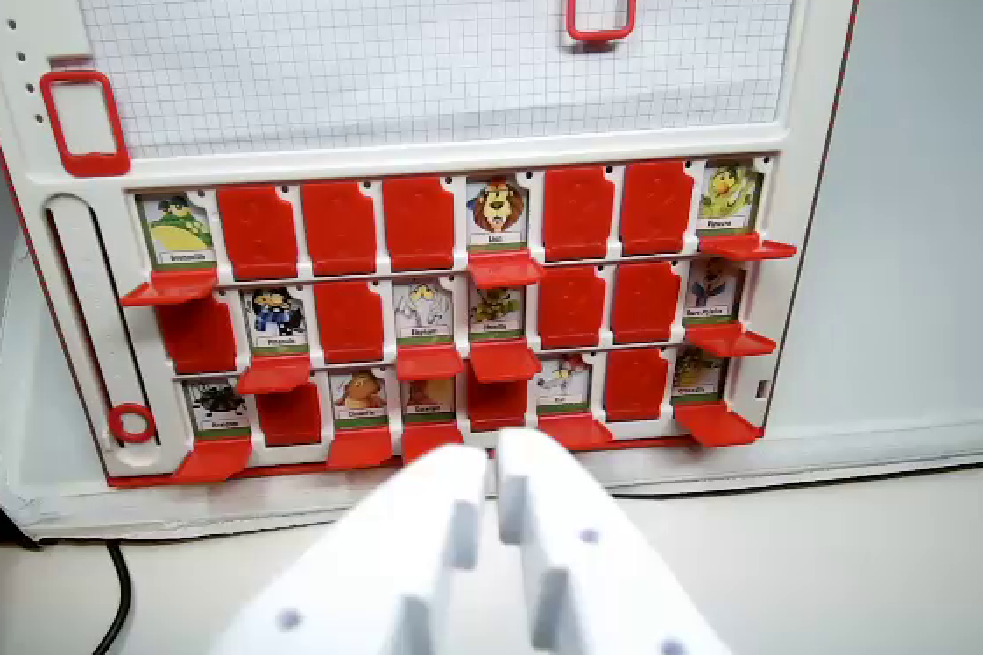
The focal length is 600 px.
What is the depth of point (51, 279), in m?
0.240
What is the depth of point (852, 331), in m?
0.312
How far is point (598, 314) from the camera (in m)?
0.262
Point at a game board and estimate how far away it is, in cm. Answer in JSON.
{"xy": [440, 93], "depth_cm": 22.2}
